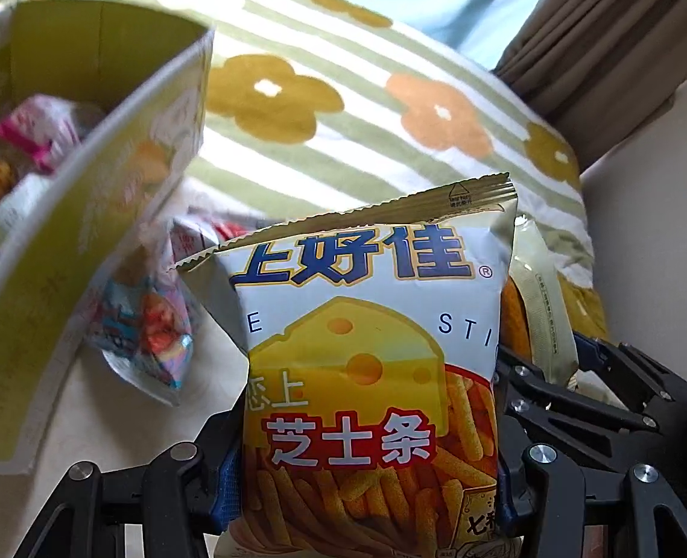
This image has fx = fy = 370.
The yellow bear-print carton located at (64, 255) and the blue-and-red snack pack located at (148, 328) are 2.3 inches apart.
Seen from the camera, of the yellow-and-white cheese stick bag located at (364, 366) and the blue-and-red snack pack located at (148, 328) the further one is the blue-and-red snack pack.
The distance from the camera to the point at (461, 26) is 40.2 inches.
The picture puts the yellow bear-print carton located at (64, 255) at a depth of 5.6 inches.
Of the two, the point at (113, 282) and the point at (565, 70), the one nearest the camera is the point at (113, 282).
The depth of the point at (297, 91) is 25.5 inches.
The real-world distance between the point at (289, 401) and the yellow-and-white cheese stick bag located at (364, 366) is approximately 0.7 inches.
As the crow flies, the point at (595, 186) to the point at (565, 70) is 15.8 inches.
